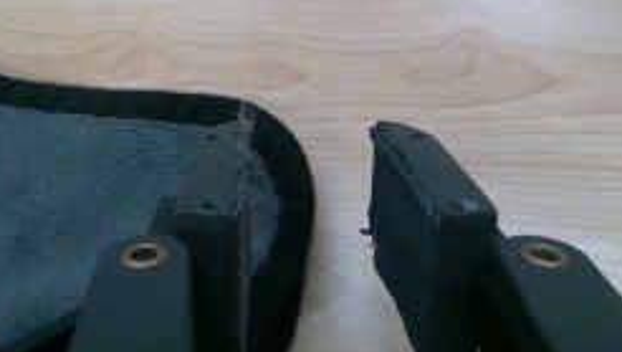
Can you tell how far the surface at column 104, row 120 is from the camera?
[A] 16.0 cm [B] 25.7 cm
A

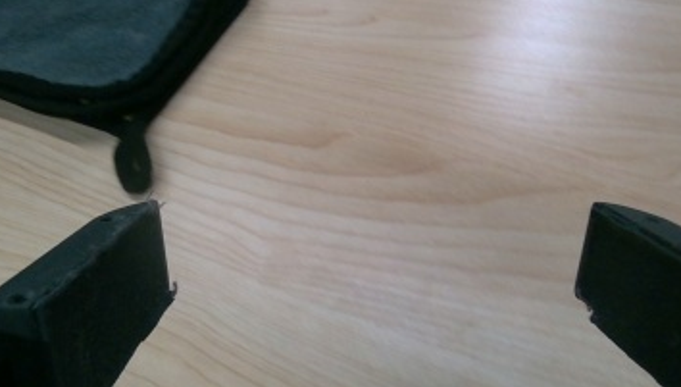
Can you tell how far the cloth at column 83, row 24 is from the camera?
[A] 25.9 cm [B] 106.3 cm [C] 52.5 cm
A

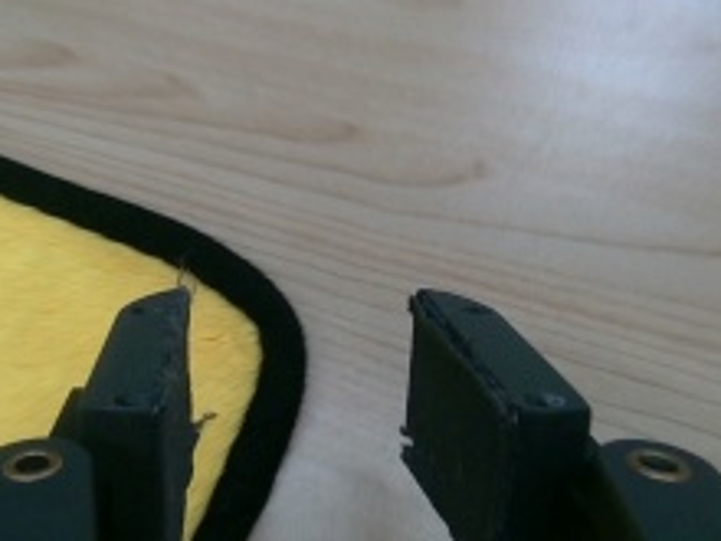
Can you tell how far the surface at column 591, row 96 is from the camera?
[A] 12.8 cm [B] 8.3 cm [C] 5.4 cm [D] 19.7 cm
D

